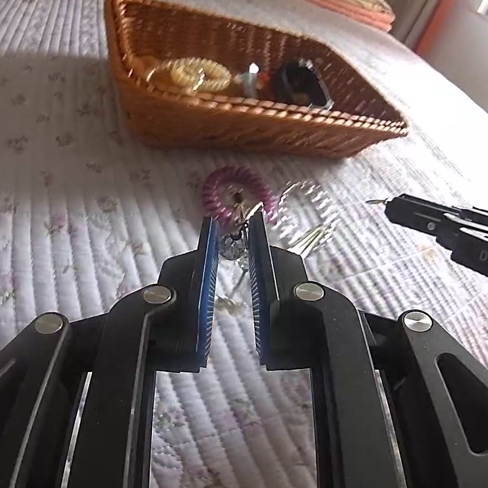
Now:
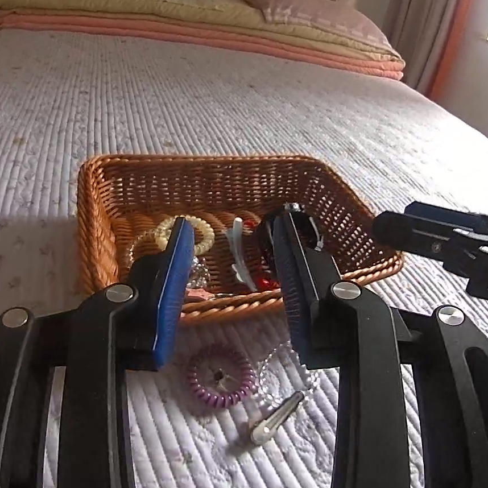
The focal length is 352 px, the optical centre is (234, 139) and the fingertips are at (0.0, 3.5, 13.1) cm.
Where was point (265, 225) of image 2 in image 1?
[277, 77]
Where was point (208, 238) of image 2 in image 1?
[224, 78]
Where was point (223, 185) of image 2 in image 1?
[237, 43]
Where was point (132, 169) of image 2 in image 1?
[153, 12]
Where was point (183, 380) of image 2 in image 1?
[198, 201]
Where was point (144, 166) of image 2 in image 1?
[165, 11]
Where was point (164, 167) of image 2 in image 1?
[183, 16]
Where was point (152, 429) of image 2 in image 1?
[165, 248]
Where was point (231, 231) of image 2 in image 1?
[246, 76]
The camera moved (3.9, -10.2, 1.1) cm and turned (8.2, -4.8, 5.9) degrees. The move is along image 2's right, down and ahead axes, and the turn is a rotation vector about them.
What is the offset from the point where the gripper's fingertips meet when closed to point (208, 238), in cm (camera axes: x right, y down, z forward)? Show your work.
Same point in image 1: (224, 78)
Lens distortion: small
With the camera's turn undone = (224, 78) rotated by (-8.2, 4.8, -5.9) degrees = (250, 129)
Shift in y = 129 - 238 = -109 px
Pixels from centre = 129 - 139 = -10 px
Depth = (focal length × move down - pixels from centre × move ahead) / shift = (352 × (-10.2) - (-10) × 1.1) / (-109) = (-3590.4 - (-11)) / (-109) = -3579.4 / (-109) = 32.8 cm
Right of the camera ≈ -2.5 cm
Down from the camera ≈ 9.5 cm
Offset = (right, down, depth) - fingertips = (-2.5, 9.5, 32.8) - (0.0, 3.5, 13.1) = (-2.5, 6.0, 19.7) cm
Between the fingers? no
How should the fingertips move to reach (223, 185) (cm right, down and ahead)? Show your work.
Same point in image 1: (237, 43)
Lens distortion: small
With the camera's turn undone = (237, 43) rotated by (-8.2, 4.8, -5.9) degrees = (259, 94)
Shift in y = 94 - 185 = -91 px
Pixels from centre = 94 - 139 = -45 px
Depth = (focal length × move down - pixels from centre × move ahead) / shift = (352 × (-10.2) - (-45) × 1.1) / (-91) = (-3590.4 - (-49.5)) / (-91) = -3540.9 / (-91) = 38.9 cm
Right of the camera = (x - centre x) × depth / focal length = (223 - 234) × 38.9 / 352 = -1.2 cm
Down from the camera = (y - centre y) × depth / focal length = (185 - 139) × 38.9 / 352 = 5.1 cm
Offset = (right, down, depth) - fingertips = (-1.2, 5.1, 38.9) - (0.0, 3.5, 13.1) = (-1.2, 1.6, 25.8) cm
Between the fingers? no
